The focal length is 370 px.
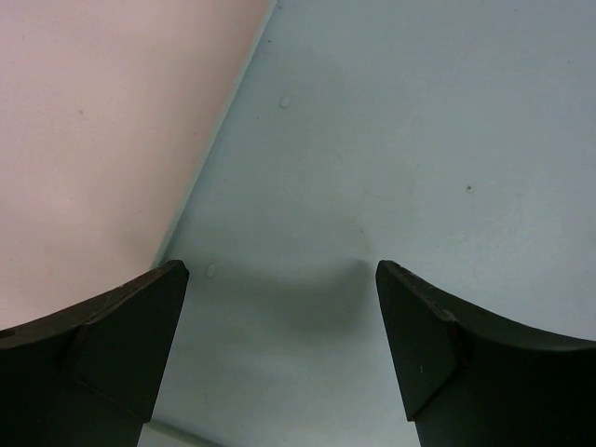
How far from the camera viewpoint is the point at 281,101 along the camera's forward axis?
0.163 metres

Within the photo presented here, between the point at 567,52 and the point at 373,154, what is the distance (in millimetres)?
102

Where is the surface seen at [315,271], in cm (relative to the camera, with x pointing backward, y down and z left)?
(-16.5, 1.9, -0.7)

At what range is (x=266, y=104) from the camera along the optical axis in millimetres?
163

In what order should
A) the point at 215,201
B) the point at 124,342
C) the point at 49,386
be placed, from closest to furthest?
the point at 49,386, the point at 124,342, the point at 215,201

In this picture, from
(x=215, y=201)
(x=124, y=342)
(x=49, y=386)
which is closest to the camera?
(x=49, y=386)

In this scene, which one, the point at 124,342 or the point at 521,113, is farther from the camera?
the point at 521,113

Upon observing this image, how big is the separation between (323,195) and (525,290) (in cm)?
10.4

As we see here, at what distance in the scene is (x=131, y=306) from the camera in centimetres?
10.1

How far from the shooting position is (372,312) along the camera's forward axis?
16.5 centimetres

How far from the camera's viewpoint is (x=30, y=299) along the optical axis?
0.249 m

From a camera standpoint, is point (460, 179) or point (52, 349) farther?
point (460, 179)

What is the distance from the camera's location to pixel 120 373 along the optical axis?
95 millimetres

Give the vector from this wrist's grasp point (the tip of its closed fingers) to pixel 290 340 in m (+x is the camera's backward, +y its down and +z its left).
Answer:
(-0.016, 0.034, -0.001)

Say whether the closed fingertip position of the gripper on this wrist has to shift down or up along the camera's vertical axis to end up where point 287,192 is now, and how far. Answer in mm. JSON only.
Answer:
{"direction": "up", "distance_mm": 33}

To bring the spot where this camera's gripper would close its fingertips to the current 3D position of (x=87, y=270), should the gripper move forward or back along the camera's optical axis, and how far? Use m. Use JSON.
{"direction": "forward", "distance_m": 0.077}

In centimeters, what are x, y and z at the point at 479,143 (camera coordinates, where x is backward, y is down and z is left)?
(-16.5, -3.9, -8.2)

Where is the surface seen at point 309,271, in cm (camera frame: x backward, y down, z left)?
(-16.5, 1.9, -0.4)

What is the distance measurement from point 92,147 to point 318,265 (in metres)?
0.151

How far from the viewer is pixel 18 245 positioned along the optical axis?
24.7cm

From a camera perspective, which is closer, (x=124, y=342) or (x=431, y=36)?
(x=124, y=342)

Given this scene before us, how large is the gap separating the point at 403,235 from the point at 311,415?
0.307 ft

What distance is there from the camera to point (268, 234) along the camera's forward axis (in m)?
0.164

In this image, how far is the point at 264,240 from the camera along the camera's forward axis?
0.538 ft

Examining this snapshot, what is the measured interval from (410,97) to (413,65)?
0.015 metres

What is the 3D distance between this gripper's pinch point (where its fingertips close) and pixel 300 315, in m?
0.028
